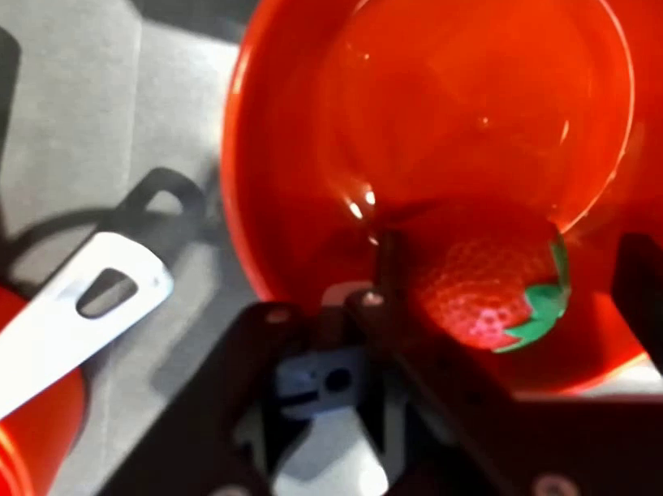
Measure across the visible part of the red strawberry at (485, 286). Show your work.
Physical size ≈ 4.1 cm
Opposite edges: (479, 200), (491, 349)
Apparent size = sqrt((491 - 479)^2 + (349 - 200)^2) = 149 px
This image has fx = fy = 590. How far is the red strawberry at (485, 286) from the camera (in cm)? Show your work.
Depth = focal length * physical size / apparent size = 590 * 4.1 / 149 = 16.2 cm
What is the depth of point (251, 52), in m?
0.117
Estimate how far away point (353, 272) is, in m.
0.173
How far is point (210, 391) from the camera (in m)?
0.093
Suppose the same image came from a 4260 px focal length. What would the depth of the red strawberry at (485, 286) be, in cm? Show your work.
Depth = focal length * physical size / apparent size = 4260 * 4.1 / 149 = 117.2 cm
